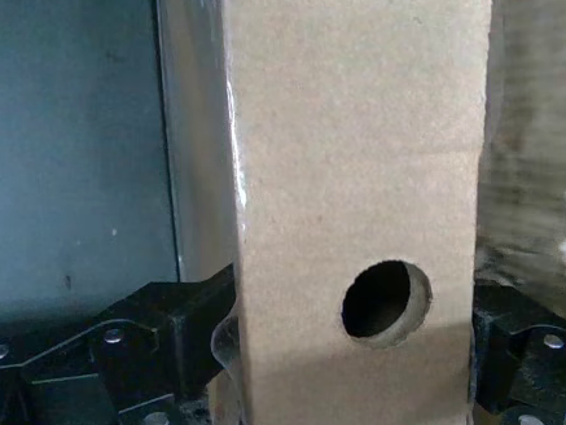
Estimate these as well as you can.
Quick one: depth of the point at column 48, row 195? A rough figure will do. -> 29 cm
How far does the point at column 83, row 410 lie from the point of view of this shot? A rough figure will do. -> 10 cm
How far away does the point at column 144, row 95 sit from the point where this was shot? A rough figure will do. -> 29 cm
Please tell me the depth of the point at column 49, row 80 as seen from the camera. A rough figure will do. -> 28 cm
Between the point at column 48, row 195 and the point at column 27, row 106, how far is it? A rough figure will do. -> 4 cm
